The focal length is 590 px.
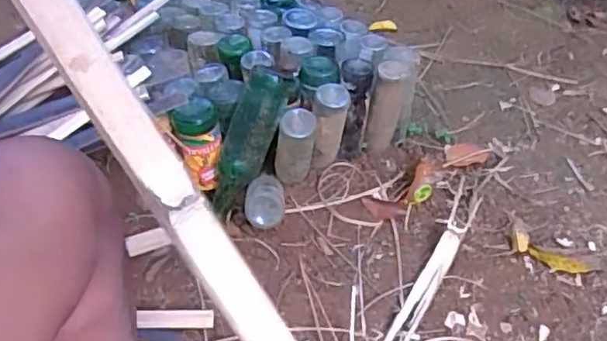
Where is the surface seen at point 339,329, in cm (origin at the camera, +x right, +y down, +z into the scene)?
(5.4, 23.6, 88.5)

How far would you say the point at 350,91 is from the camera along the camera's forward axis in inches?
39.62

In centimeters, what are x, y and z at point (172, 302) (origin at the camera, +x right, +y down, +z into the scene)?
(-20.0, 20.2, 91.6)

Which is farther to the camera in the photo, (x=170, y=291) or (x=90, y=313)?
(x=170, y=291)

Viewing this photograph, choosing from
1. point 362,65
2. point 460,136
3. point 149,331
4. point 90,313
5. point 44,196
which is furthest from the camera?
point 460,136

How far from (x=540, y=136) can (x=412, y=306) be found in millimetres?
532

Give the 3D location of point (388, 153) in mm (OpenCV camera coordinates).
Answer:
(164, -34, 1137)

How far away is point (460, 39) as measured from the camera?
4.771 ft

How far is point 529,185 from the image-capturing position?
3.663ft

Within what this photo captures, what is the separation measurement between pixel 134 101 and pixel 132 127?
1.2cm

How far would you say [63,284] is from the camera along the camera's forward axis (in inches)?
18.77

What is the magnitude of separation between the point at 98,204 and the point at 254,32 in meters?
0.694

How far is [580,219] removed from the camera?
1052 mm

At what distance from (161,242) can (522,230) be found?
0.616 m

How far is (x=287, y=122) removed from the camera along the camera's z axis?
920 millimetres

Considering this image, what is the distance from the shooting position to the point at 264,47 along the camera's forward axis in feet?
3.616

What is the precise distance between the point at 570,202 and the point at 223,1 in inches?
30.35

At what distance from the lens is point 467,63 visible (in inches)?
55.20

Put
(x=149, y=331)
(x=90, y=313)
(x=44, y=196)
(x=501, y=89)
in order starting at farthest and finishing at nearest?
(x=501, y=89) → (x=149, y=331) → (x=90, y=313) → (x=44, y=196)

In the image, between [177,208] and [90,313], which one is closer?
[177,208]

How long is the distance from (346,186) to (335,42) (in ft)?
0.931

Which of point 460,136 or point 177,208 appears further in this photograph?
point 460,136

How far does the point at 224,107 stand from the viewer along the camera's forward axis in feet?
3.133
